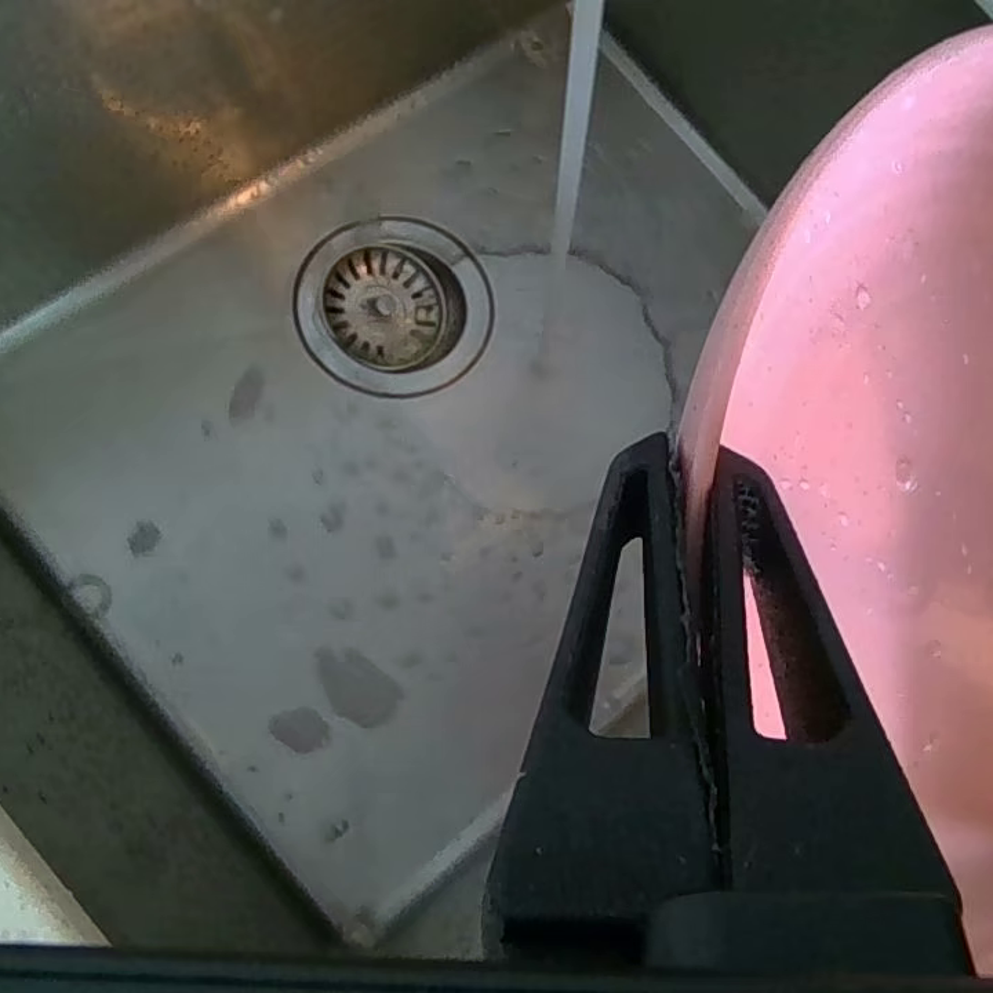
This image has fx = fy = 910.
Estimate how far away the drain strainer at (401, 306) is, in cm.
53.6
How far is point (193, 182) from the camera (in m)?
0.511
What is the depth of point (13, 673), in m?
0.338
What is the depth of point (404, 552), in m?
0.508
